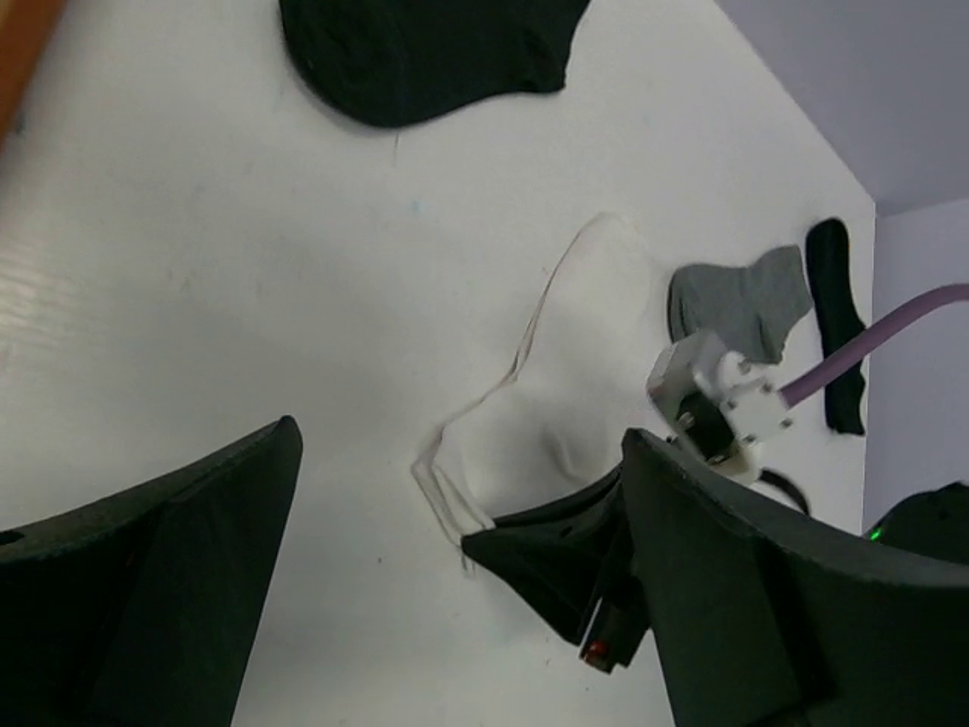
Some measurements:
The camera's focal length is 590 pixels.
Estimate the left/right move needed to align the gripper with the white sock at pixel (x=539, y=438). right: 41 millimetres
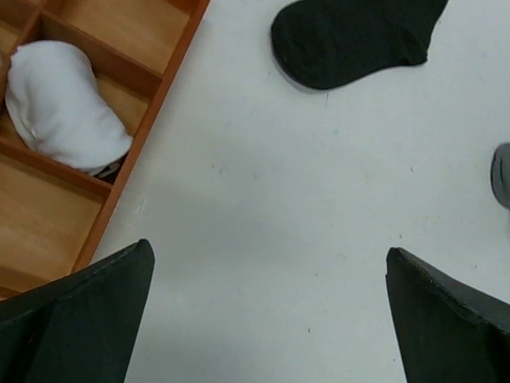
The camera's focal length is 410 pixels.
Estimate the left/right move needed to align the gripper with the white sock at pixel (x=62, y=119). left: 129 millimetres
